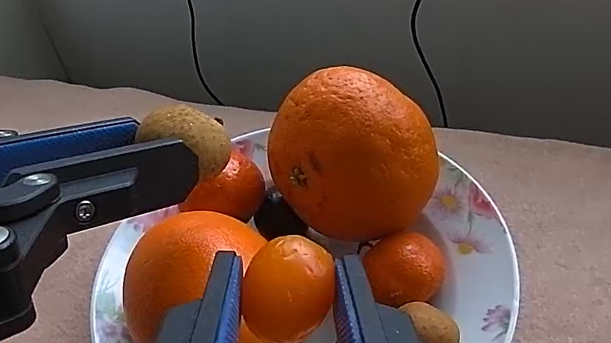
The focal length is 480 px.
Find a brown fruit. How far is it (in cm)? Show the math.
Position in the image: (186, 124)
Opposite edges: (148, 113), (226, 162)
Size in the image = sqrt((226 - 148)^2 + (162 - 113)^2) = 92 px
True size: about 2.8 cm
Distance from the camera = focal length * true size / size in the image = 480 * 2.8 / 92 = 14.6 cm
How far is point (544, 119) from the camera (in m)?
0.390
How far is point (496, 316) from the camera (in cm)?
15.8
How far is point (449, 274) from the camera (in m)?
0.189
